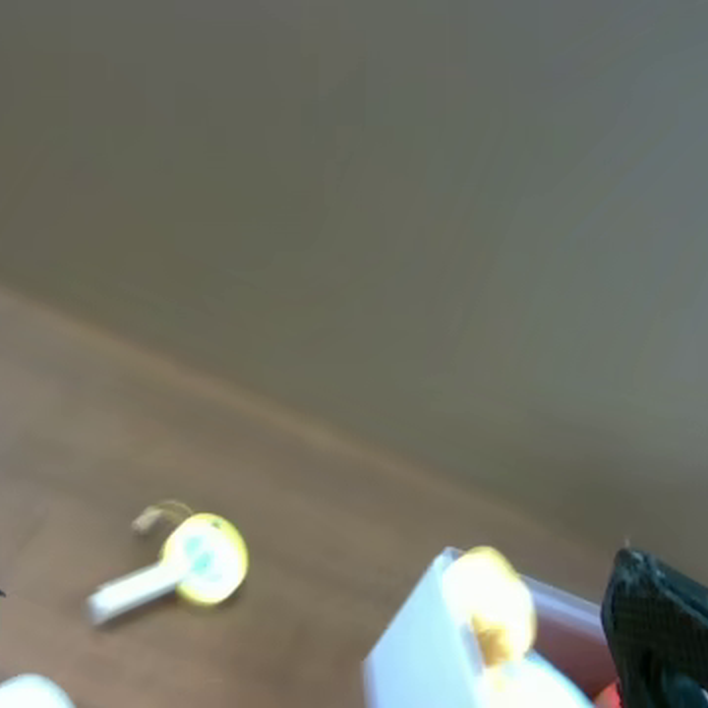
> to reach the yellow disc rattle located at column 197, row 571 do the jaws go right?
no
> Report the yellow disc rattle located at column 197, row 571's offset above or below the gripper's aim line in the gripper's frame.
down: 20.2 cm
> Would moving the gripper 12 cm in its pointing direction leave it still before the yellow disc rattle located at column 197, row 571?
yes
